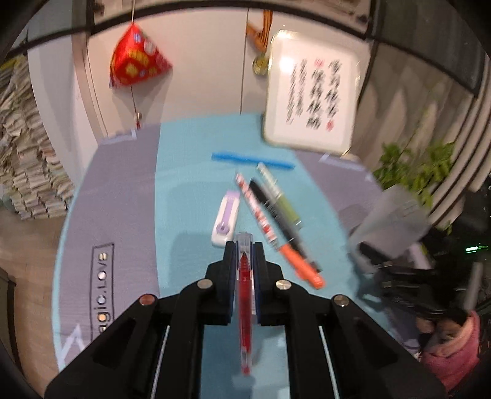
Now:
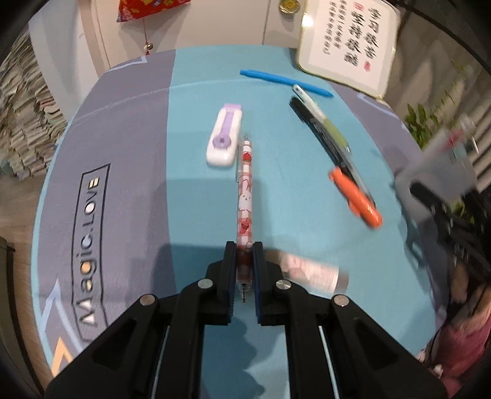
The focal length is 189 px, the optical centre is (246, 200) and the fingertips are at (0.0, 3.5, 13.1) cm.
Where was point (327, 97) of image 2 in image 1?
[289, 168]
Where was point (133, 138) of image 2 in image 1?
[130, 222]
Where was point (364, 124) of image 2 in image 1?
[323, 188]
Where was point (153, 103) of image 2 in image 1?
[144, 186]
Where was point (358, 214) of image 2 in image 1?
[305, 279]
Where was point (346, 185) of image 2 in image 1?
[293, 257]
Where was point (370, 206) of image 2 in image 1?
[313, 272]
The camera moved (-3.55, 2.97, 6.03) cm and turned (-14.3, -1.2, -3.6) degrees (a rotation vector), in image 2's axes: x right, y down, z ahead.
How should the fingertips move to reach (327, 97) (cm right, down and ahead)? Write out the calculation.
Match in image 1: (289, 168)
Lens distortion: too large to triangulate
Depth: about 23.4 cm
Right of the camera: about 12.1 cm
Down from the camera: about -15.6 cm
Offset = (right, down, depth) - fingertips = (12.1, -15.6, 23.4) - (0.0, 3.5, 13.1) = (12.1, -19.1, 10.3) cm
Between the fingers? no
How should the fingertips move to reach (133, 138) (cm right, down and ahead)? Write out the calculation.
Match in image 1: (130, 222)
Lens distortion: too large to triangulate
Depth: about 16.5 cm
Right of the camera: about -11.9 cm
Down from the camera: about -6.6 cm
Offset = (right, down, depth) - fingertips = (-11.9, -6.6, 16.5) - (0.0, 3.5, 13.1) = (-11.9, -10.1, 3.4) cm
Between the fingers? no
